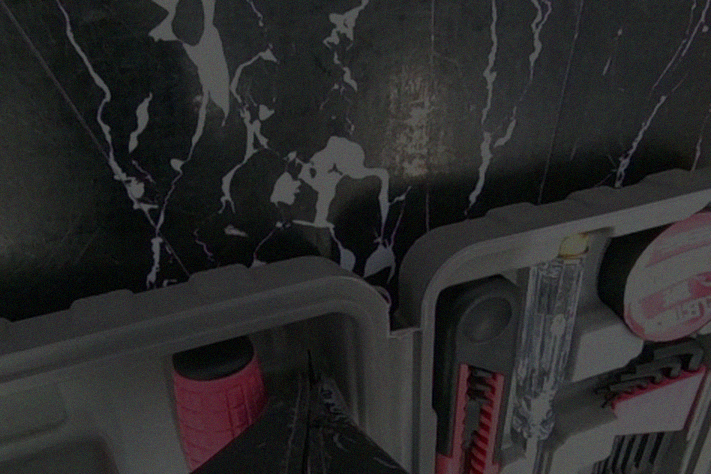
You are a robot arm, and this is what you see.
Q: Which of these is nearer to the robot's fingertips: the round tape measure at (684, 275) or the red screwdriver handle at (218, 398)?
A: red screwdriver handle
